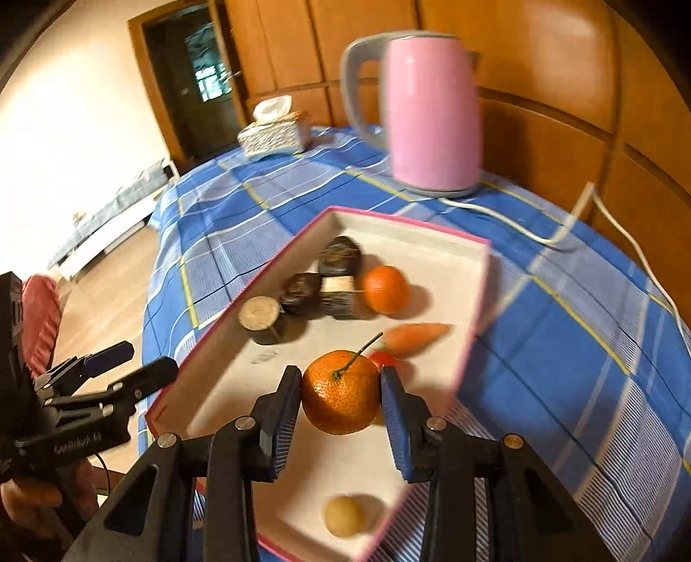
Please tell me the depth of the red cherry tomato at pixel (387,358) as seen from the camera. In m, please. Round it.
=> 0.17 m
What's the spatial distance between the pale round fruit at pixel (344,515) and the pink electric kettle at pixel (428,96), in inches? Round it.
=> 16 in
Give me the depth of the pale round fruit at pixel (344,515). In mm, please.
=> 110 mm
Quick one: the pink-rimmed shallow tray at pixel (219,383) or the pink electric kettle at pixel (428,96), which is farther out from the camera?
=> the pink electric kettle
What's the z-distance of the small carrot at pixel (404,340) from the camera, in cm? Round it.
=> 18 cm
